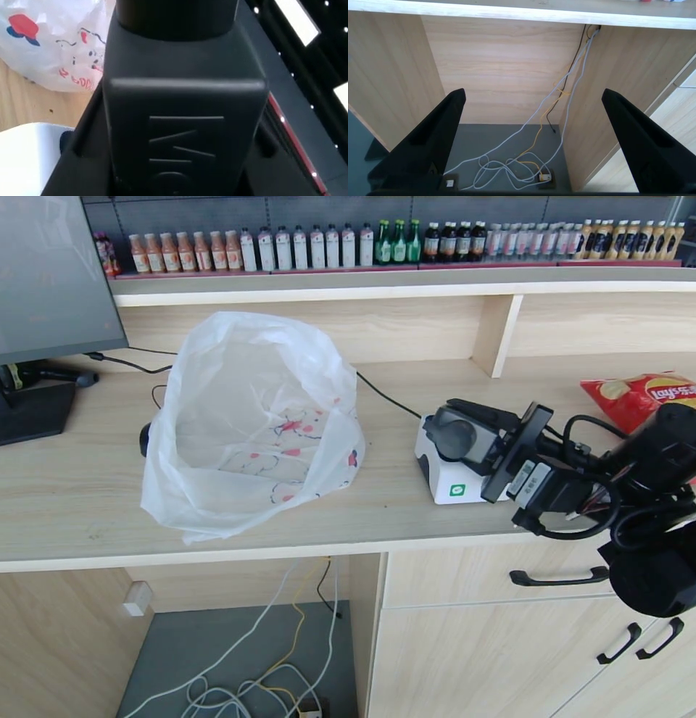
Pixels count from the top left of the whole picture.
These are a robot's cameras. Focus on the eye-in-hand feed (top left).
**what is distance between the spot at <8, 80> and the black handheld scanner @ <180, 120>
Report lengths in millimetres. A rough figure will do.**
about 193 mm

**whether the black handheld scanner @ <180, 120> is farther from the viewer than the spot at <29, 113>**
no

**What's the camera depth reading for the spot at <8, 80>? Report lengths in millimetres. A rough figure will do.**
about 200 mm

